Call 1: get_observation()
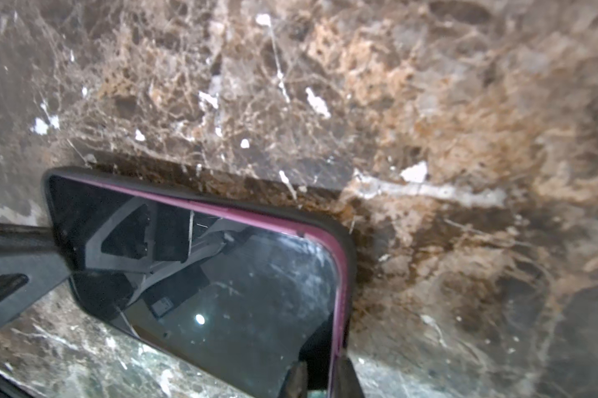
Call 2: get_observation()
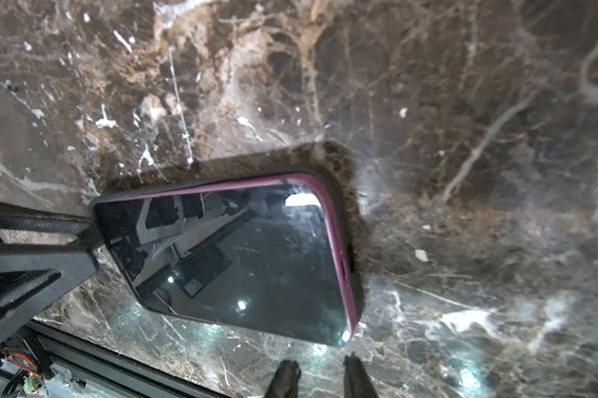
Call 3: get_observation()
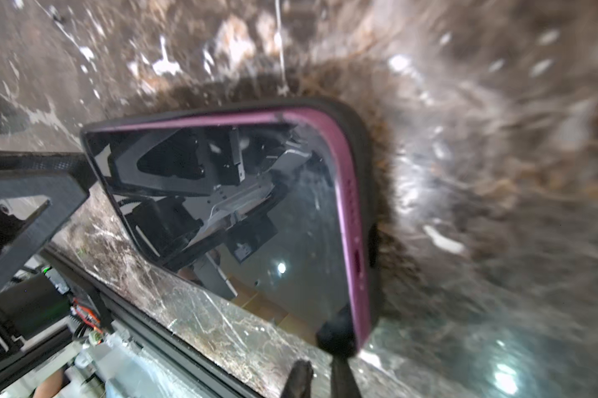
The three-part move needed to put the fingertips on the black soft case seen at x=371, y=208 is 1.5 cm to the right, 5.5 cm up and 0.7 cm forward.
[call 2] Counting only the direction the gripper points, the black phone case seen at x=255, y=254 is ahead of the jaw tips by 4.0 cm.
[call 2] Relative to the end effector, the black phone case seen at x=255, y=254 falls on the left.
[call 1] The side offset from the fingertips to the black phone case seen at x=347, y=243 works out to 1.0 cm to the right.
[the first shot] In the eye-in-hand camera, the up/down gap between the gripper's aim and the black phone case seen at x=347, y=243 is 3.9 cm up.
